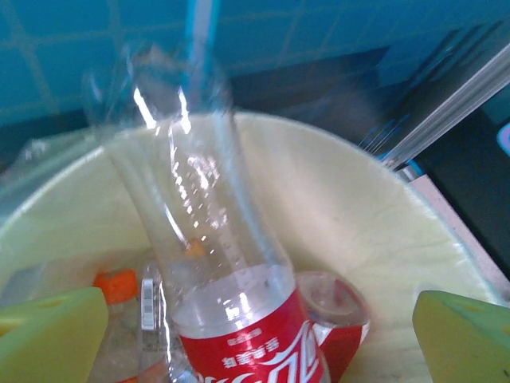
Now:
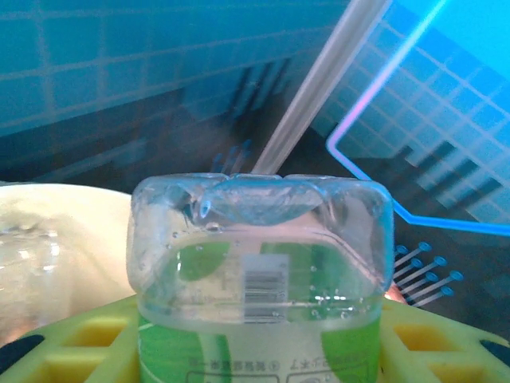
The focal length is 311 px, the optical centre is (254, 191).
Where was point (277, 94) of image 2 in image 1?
[462, 66]
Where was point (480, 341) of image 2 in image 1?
on the gripper
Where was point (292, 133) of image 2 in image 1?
[454, 115]
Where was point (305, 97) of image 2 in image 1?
[489, 74]
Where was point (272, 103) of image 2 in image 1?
[451, 76]
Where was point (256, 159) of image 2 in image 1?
[400, 138]
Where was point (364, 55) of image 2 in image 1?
out of view
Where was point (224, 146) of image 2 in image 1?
[384, 118]
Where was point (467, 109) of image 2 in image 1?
out of view
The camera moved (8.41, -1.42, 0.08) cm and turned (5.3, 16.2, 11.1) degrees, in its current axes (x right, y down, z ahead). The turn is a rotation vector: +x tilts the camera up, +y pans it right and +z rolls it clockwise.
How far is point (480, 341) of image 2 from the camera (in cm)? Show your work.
In image 1: it moves with the camera, so can't triangulate
Depth ≈ 6.1 cm
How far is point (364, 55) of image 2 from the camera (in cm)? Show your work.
In image 1: out of view, so can't triangulate
Depth ≈ 49.6 cm
